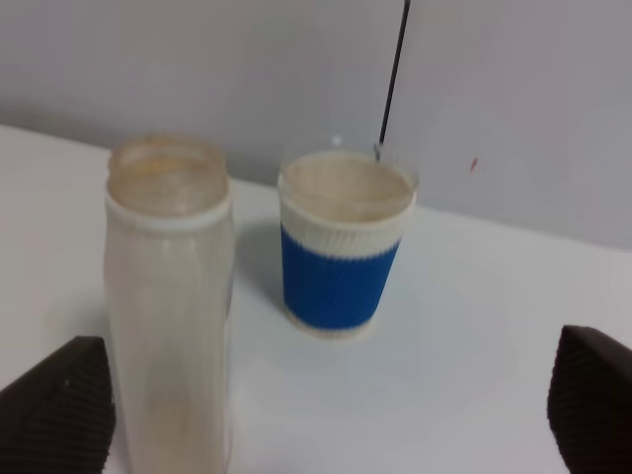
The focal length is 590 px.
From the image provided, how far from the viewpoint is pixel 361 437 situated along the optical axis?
0.962 feet

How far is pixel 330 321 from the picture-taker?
336mm

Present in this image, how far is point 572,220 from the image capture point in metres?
0.46

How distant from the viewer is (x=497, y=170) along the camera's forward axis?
452 mm

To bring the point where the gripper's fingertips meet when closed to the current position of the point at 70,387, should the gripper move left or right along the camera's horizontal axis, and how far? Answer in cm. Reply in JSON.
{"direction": "left", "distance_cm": 4.5}

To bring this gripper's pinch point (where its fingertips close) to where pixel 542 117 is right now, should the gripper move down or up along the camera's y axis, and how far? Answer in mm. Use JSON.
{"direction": "up", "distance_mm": 117}

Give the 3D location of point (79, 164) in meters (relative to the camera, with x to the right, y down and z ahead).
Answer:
(-0.194, -0.063, 0.497)

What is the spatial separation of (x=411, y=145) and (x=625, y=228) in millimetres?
172

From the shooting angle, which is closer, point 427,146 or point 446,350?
point 446,350

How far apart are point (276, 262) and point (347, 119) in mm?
129

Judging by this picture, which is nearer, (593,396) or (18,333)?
(593,396)

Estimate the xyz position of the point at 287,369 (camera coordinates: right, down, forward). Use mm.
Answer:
(-14, 71, 326)

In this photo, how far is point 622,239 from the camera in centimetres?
45.7

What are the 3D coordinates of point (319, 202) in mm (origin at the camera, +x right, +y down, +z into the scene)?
(3, -18, 288)

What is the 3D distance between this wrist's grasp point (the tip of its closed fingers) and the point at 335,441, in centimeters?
18.2

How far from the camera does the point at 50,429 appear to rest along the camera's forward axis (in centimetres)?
9.2

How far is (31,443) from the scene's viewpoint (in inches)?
3.40

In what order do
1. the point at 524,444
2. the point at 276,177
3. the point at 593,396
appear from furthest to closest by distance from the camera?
the point at 276,177 > the point at 524,444 > the point at 593,396

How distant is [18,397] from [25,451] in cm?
1.0

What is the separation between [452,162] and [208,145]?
0.645 feet

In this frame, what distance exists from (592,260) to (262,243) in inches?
9.87

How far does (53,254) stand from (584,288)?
36.2 centimetres

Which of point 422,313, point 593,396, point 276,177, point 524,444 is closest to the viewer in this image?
point 593,396

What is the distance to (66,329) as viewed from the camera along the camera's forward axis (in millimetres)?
333

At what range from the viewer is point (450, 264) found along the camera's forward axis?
0.43 m

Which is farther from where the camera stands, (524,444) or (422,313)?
(422,313)

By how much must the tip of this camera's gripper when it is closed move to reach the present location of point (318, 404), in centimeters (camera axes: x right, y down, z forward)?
(-0.2, 5.4, 18.8)
